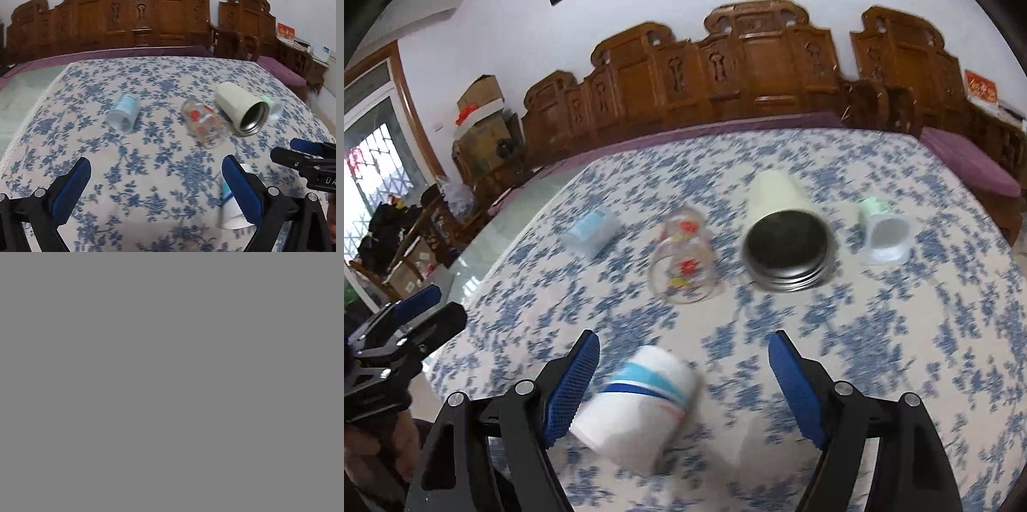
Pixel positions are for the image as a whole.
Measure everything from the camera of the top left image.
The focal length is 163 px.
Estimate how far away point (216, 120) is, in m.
0.286
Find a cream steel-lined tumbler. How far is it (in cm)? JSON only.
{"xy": [242, 109], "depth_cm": 29.9}
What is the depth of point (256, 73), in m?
0.640
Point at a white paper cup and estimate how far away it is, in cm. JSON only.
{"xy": [231, 207], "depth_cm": 19.1}
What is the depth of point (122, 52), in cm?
114.8
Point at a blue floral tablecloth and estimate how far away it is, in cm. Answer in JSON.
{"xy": [147, 178], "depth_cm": 25.4}
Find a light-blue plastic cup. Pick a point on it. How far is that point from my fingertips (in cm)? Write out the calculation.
Where the fingertips would meet: at (156, 153), depth ≈ 13.1 cm
Light-blue plastic cup: at (123, 112), depth ≈ 31.2 cm
Forward = object depth - fingertip depth = 31.2 - 13.1 = 18.1 cm
Right of the fingertips ≈ -6.5 cm
Down from the fingertips ≈ -3.2 cm
Distance = √(forward² + right² + down²) = √(18.1² + (-6.5)² + (-3.2)²) = 19.5 cm
